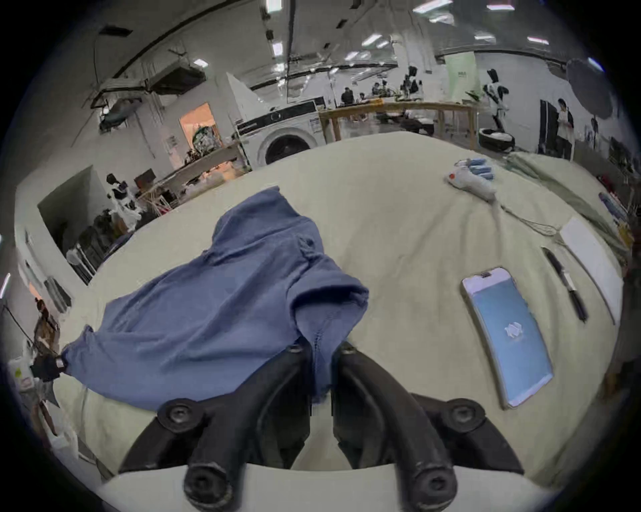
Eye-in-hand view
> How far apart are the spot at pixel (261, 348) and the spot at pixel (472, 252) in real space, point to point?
Roughly 27 cm
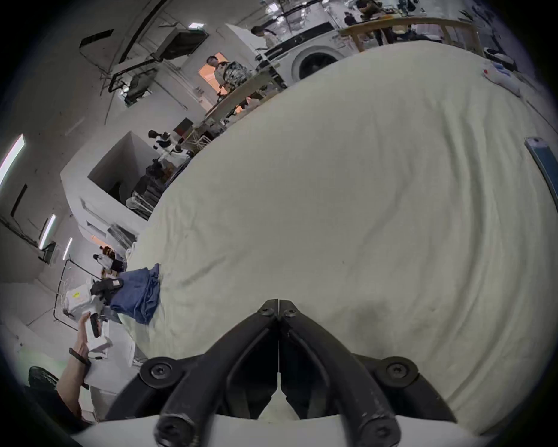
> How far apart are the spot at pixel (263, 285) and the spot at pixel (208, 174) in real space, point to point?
Roughly 50 cm
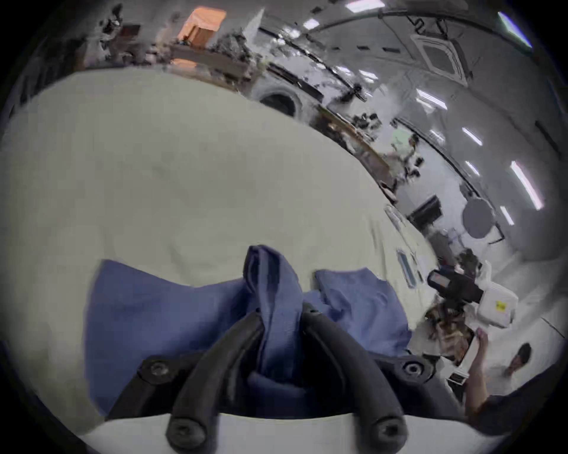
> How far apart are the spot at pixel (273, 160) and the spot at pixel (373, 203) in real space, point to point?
Roughly 49 cm
